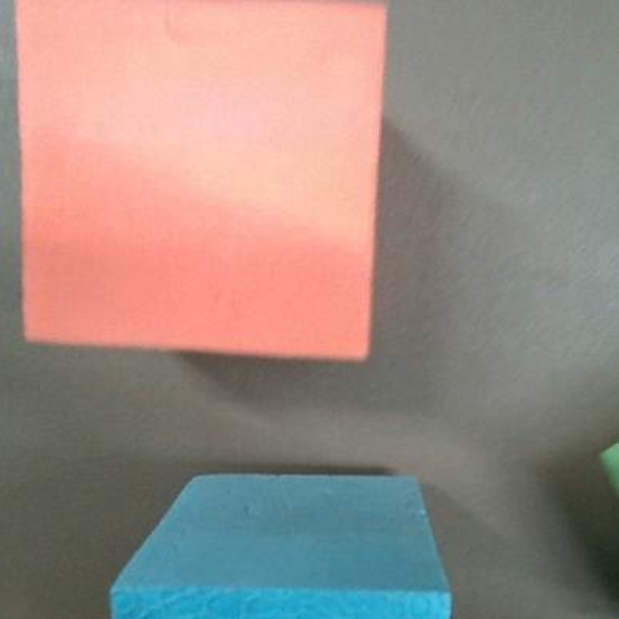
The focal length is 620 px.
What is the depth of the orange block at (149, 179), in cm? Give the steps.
True size ~ 6.0 cm
Edges: (23, 179), (376, 179)
Size in the image = 376 - 23 = 353 px
Depth = focal length * true size / size in the image = 620 * 6.0 / 353 = 10.5 cm
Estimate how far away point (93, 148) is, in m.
0.102
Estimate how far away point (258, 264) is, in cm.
10.5
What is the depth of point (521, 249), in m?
0.160
